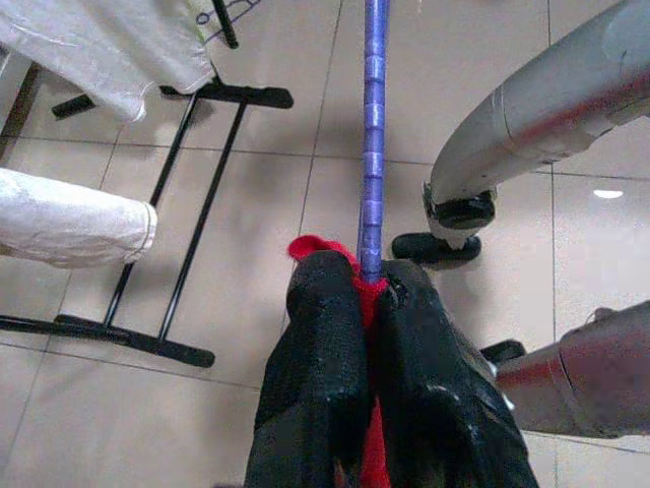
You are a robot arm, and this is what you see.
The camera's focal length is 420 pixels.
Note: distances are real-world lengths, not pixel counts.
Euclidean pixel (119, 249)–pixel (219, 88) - 0.641 meters.
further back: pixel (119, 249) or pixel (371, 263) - Pixel (119, 249).
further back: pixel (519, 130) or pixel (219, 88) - Pixel (219, 88).
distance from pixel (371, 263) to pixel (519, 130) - 0.359 meters.
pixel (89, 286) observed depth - 0.916 meters.
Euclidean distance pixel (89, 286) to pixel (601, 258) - 1.091 meters.
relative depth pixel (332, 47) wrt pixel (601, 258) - 0.233 meters.
